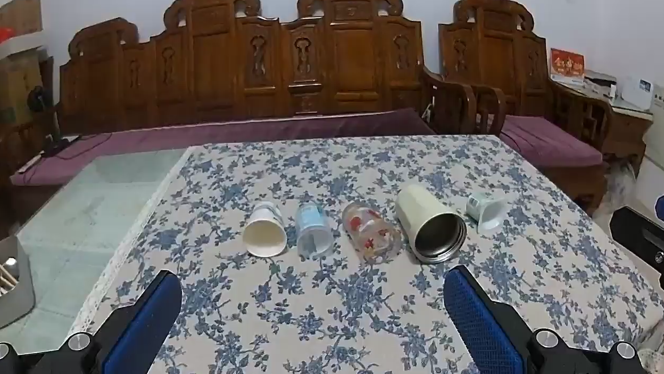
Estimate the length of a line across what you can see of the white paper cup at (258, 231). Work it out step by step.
Real size ≈ 6.9 cm
Edges: (242, 236), (284, 224)
Size in pixels = √((284 − 242)² + (236 − 224)²) = 44 px
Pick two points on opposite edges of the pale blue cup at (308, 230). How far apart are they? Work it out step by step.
Real size ≈ 5.4 cm
Edges: (296, 231), (331, 229)
Size in pixels = √((331 − 296)² + (231 − 229)²) = 35 px
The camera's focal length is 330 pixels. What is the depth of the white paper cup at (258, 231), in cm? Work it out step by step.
Distance = focal length × real size / size in pixels = 330 × 6.9 / 44 = 51.8 cm
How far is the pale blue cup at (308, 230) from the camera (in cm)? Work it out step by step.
Distance = focal length × real size / size in pixels = 330 × 5.4 / 35 = 50.9 cm
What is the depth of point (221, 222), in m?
0.607
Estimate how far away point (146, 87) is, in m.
1.547
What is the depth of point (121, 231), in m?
0.587
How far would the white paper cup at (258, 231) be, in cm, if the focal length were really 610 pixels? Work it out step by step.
Distance = focal length × real size / size in pixels = 610 × 6.9 / 44 = 95.7 cm
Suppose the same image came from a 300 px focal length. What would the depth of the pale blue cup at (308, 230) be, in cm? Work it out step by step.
Distance = focal length × real size / size in pixels = 300 × 5.4 / 35 = 46.3 cm
